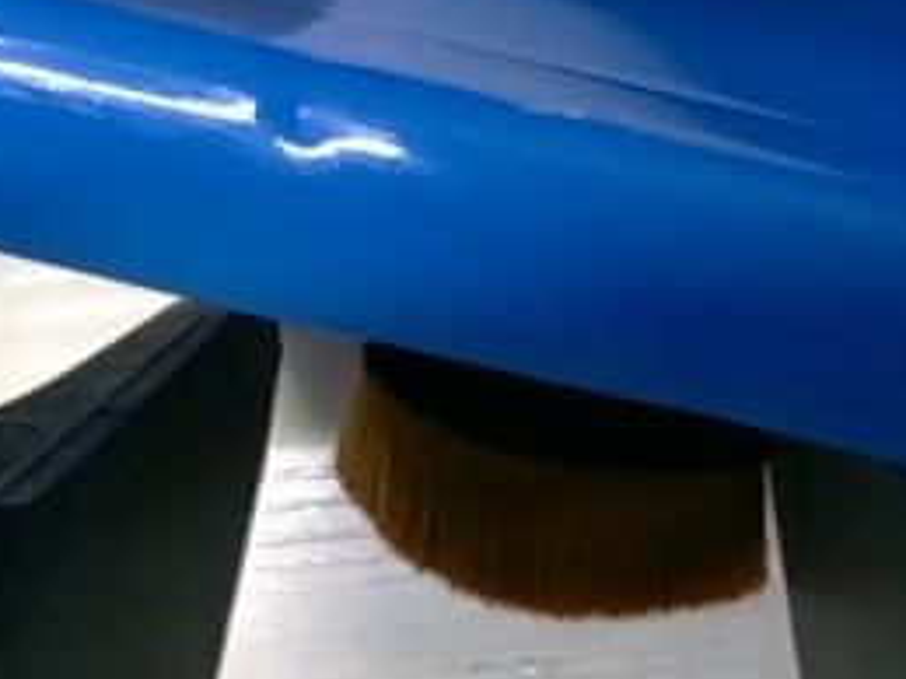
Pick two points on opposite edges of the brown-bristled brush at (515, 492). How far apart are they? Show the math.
Physical span ≈ 4.6 cm
Opposite edges: (336, 451), (762, 549)
Span in pixels = √((762 − 336)² + (549 − 451)²) = 437 px
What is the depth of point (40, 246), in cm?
6.6
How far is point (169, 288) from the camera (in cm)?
6.7
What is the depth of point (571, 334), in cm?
6.7
